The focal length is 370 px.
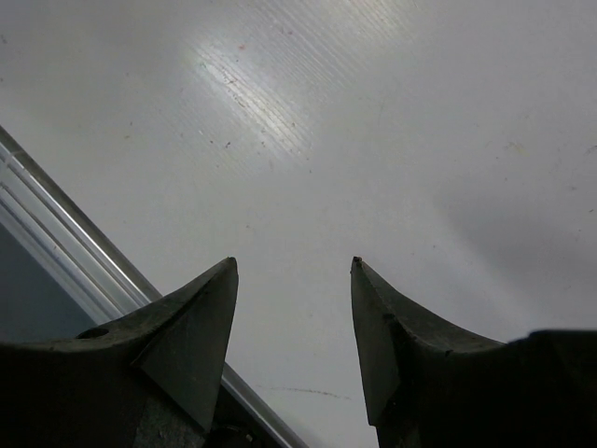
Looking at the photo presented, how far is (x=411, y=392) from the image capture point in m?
0.062

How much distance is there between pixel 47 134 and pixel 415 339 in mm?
442

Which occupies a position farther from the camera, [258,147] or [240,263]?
[240,263]

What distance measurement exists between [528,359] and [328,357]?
1.097 ft

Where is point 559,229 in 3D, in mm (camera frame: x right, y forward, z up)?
(180, 258, -5)

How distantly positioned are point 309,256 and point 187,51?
7.98 inches

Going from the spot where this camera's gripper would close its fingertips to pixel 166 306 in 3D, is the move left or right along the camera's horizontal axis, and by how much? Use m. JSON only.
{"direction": "left", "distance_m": 0.031}

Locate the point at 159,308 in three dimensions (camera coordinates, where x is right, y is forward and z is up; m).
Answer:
(-0.038, 0.093, -0.022)

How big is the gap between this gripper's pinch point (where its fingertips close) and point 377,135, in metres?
0.165

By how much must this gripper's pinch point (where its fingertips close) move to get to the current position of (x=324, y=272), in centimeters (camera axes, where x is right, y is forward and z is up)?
(2.1, 17.6, -2.6)

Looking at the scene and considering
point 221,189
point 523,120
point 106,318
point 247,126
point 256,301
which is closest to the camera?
point 523,120

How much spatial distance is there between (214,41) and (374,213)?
0.628 ft

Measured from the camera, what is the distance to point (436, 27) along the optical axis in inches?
9.72

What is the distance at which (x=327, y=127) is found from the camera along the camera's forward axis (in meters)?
0.289

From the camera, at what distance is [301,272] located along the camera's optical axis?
0.332m

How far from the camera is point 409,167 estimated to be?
10.93 inches

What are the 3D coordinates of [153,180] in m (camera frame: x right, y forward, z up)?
(-0.148, 0.355, 0.040)

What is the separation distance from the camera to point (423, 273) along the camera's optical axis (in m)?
0.297

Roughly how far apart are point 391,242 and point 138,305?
28.8cm

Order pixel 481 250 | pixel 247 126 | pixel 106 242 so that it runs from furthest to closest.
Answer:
pixel 106 242 > pixel 247 126 > pixel 481 250

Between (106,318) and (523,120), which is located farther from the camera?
(106,318)

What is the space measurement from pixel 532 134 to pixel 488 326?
15.0 cm

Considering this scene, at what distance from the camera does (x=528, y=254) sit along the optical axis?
26.9 cm

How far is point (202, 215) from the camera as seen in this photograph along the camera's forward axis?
0.348 meters

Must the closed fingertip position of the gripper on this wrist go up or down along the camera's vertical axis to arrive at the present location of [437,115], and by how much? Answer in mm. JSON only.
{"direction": "up", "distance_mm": 95}

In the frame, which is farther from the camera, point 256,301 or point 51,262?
point 51,262

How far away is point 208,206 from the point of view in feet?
1.127
